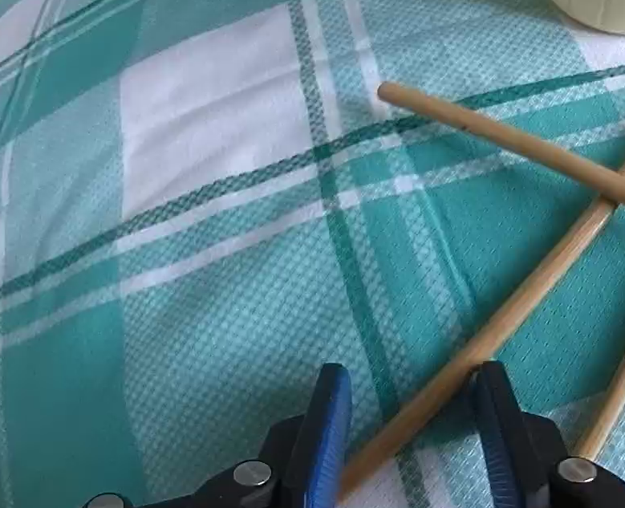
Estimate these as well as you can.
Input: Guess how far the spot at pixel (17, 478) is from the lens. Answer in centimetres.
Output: 15.4 centimetres
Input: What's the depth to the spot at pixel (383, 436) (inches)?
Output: 4.7 inches
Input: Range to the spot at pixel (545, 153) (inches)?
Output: 5.1 inches
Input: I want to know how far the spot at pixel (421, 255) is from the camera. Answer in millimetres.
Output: 136 millimetres
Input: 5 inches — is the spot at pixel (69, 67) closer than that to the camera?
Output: no
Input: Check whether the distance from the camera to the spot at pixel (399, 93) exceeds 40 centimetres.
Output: no
